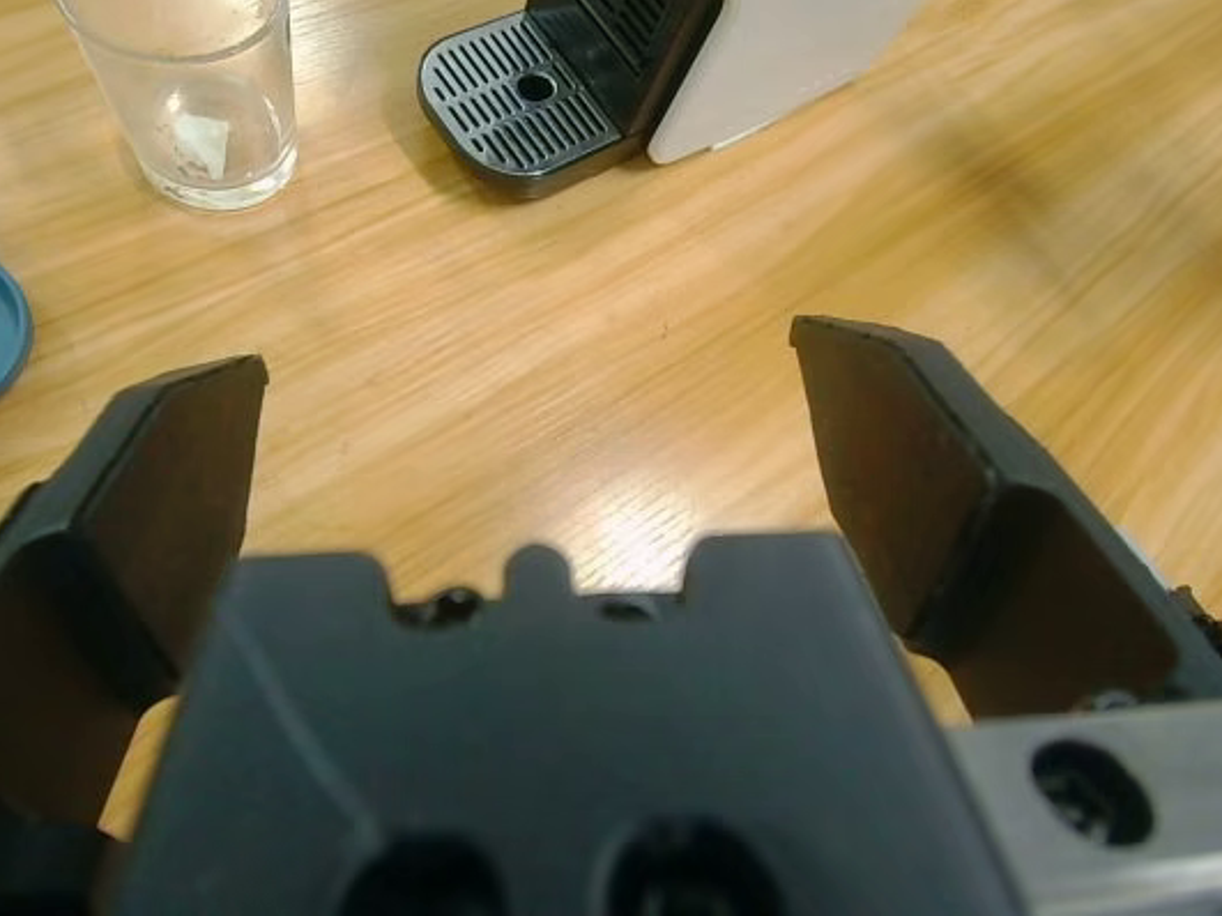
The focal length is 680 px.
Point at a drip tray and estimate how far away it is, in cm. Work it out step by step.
Pixel: (505, 97)
Endpoints: (453, 36), (570, 181)
Size in the image = sqrt((570 - 453)^2 + (181 - 36)^2) = 186 px
Actual size ≈ 8.7 cm
Distance from the camera = focal length * actual size / size in the image = 680 * 8.7 / 186 = 31.8 cm
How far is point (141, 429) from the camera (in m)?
0.085
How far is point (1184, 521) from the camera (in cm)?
35.2
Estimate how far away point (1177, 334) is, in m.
0.400
